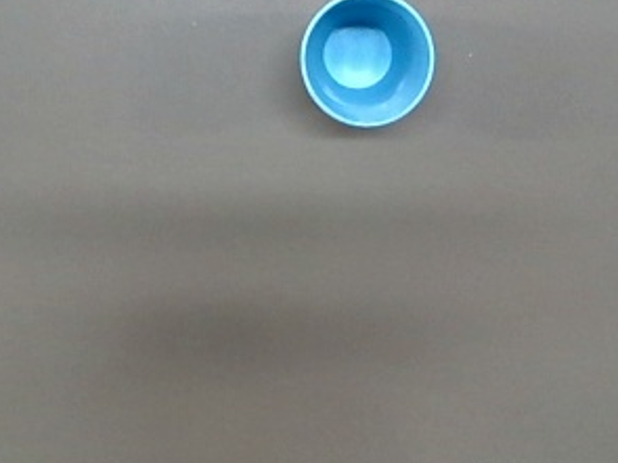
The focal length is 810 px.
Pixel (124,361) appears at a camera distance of 63.3 centimeters.
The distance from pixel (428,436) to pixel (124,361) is 24.6 centimeters.
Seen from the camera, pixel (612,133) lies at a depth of 59.6 centimeters.
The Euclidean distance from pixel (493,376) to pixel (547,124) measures 20.0 centimeters.
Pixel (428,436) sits 65.7 centimeters from the camera.
